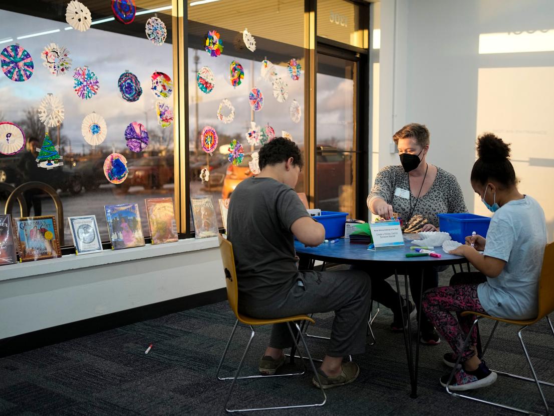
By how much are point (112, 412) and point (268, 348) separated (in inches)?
37.4

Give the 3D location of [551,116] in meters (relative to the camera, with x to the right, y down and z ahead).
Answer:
(3.05, -1.02, 6.20)

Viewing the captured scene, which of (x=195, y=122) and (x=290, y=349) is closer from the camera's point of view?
(x=290, y=349)

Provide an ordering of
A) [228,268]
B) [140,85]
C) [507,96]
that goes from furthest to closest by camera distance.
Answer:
[507,96] > [140,85] > [228,268]

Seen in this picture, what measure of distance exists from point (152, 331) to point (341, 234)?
1635 millimetres

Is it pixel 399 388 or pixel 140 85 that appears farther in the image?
pixel 140 85

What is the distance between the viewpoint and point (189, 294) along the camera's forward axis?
4682 mm

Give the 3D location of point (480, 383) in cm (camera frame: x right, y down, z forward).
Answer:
(106, 91, 290)

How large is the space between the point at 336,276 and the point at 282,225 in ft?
1.39

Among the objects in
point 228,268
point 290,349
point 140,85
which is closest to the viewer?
point 228,268

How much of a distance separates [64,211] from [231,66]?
6.80 ft

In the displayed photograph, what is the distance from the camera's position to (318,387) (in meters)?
3.04

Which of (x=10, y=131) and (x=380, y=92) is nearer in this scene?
(x=10, y=131)

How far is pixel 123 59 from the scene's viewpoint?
4299 millimetres

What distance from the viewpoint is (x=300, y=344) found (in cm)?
368

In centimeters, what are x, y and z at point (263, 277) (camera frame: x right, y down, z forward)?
(-7, 35, 280)

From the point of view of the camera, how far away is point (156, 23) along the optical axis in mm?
4498

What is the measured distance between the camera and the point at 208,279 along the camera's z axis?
4.83 metres

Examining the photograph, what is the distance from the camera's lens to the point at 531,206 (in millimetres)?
2680

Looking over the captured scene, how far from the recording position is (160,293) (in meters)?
4.45

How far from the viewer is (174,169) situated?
15.5 ft

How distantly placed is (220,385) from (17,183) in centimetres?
192

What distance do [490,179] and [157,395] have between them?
2.04 metres
